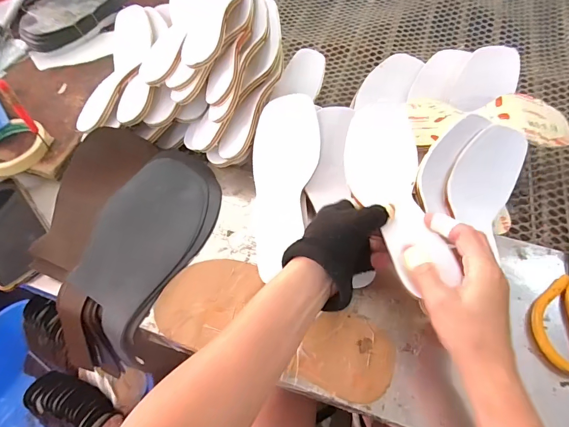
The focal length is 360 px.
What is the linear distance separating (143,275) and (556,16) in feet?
2.941

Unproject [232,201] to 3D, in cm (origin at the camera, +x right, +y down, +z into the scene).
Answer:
(-6.8, -1.6, 46.9)

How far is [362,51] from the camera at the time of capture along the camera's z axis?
0.666m

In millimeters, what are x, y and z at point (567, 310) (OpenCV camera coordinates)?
(297, 102, 375)

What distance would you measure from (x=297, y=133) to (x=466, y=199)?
210mm

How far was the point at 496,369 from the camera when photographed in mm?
258

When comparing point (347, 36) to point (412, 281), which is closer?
point (412, 281)

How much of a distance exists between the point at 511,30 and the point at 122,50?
0.709 meters

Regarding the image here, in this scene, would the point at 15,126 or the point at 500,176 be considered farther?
the point at 15,126

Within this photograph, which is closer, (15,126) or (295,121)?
(295,121)

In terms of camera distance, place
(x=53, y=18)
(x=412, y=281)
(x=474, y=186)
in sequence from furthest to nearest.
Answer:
(x=53, y=18) > (x=474, y=186) > (x=412, y=281)

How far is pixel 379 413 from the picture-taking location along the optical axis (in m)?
0.333

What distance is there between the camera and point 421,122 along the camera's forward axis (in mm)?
482

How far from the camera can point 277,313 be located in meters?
0.284

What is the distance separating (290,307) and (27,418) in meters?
1.106

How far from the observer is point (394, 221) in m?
0.351

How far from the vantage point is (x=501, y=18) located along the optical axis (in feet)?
2.304

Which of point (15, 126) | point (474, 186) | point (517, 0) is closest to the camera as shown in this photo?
point (474, 186)

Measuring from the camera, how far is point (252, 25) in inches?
19.49

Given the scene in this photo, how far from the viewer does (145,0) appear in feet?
2.563

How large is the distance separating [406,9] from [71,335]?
2.648ft

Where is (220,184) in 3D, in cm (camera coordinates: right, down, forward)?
(-8.6, -4.0, 48.4)

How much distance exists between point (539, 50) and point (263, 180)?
59.8 centimetres
